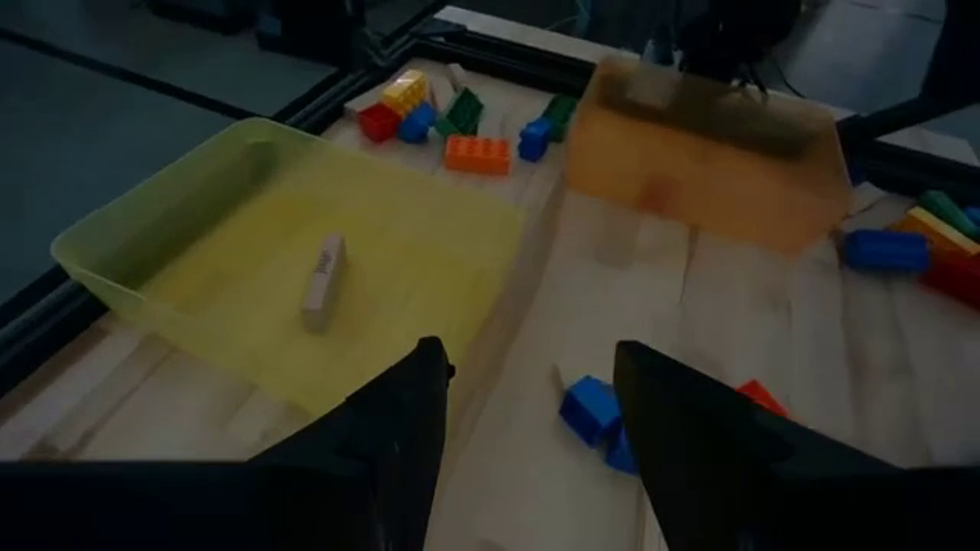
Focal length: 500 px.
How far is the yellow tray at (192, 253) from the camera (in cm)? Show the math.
Physical size ≈ 25.7 cm
Opposite edges: (149, 180), (472, 339)
Size in pixels = √((472 - 149)² + (339 - 180)²) = 360 px
Depth = focal length · physical size / size in pixels = 500 · 25.7 / 360 = 35.7 cm
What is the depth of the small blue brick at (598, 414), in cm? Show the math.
Physical size ≈ 3.6 cm
Opposite edges: (571, 386), (613, 431)
Size in pixels = √((613 - 571)² + (431 - 386)²) = 62 px
Depth = focal length · physical size / size in pixels = 500 · 3.6 / 62 = 29.0 cm
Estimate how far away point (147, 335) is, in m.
0.341
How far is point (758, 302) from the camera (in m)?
0.422
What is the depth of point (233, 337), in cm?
34.7
